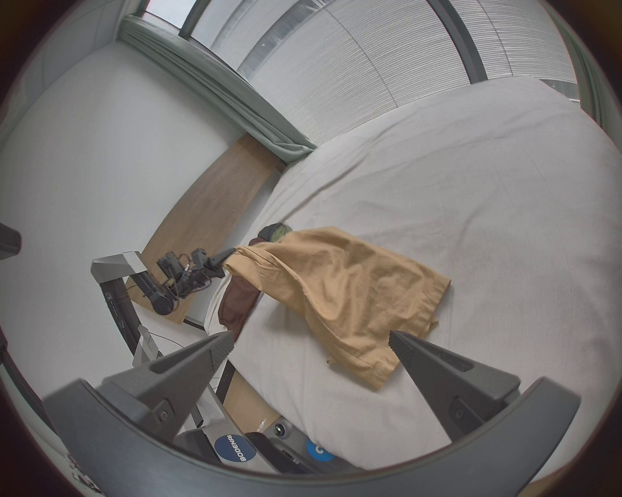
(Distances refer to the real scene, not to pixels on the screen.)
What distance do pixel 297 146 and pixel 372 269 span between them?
126.0cm

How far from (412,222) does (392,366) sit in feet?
0.956

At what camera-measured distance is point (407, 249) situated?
0.317 m

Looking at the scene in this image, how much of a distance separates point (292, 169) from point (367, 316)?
1.279 metres

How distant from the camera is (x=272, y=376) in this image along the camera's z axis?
1.164 feet

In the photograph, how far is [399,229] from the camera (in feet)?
1.162

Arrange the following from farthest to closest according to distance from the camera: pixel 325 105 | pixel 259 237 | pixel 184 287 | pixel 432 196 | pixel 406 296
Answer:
pixel 325 105
pixel 259 237
pixel 184 287
pixel 432 196
pixel 406 296

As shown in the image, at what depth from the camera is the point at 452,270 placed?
234 millimetres

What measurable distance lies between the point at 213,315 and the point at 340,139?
1.316 metres

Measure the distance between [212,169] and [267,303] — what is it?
1.030 metres

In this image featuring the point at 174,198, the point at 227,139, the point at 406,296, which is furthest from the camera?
the point at 227,139

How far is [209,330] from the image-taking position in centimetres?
74.3

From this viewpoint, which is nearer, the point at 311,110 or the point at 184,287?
the point at 184,287

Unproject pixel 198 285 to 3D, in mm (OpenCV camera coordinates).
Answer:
(-307, 101, 397)

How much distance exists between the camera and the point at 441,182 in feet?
1.094

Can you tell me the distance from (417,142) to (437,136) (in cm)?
7.7

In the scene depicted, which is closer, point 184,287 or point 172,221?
point 184,287

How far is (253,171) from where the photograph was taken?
122.8 cm

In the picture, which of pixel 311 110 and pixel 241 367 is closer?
pixel 241 367

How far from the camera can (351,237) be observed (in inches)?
12.63

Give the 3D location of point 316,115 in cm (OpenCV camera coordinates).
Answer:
(3.6, -98.5, 104.7)

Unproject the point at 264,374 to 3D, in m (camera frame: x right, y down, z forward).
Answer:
(-0.126, 0.336, 0.375)

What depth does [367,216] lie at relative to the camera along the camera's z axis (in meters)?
0.448
